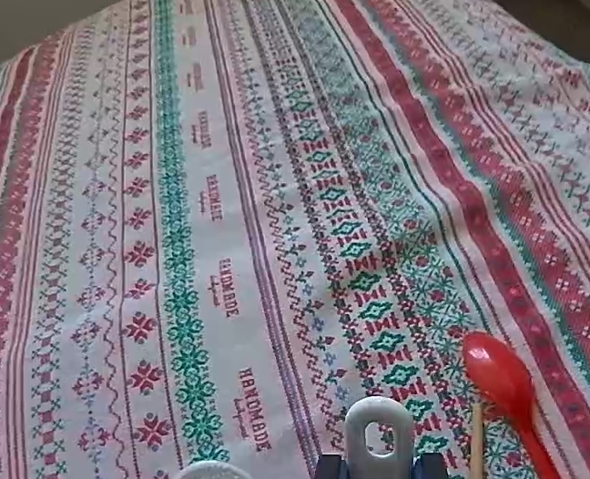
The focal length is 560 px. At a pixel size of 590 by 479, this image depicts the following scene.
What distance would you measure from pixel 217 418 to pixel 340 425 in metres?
0.056

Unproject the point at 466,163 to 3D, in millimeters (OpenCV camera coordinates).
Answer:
(101, -48, 325)

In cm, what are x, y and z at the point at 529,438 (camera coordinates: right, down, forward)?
(9.9, 8.3, 21.2)

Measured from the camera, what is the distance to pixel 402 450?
119mm

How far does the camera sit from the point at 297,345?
0.259 metres

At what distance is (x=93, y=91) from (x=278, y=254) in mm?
259

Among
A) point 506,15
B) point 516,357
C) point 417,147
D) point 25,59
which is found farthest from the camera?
point 25,59

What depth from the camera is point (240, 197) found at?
1.097ft

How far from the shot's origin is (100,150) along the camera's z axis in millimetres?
390

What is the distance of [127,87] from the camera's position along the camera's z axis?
1.434 feet

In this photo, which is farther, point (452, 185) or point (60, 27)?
point (60, 27)

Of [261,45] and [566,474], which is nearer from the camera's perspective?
[566,474]

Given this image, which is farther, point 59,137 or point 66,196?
point 59,137

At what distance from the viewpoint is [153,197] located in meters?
0.346

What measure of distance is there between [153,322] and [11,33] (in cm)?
92.4

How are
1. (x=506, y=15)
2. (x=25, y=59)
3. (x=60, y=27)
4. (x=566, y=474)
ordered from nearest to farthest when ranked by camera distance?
1. (x=566, y=474)
2. (x=506, y=15)
3. (x=25, y=59)
4. (x=60, y=27)

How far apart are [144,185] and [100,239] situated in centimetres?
4.6

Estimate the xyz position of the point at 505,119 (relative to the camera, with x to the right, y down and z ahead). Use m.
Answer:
(0.136, -0.083, 0.349)

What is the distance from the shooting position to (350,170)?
13.27 inches

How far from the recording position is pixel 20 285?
320 millimetres

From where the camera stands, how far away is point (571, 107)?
1.152 ft

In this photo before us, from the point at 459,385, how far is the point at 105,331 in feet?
0.590

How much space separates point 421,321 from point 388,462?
5.74 inches
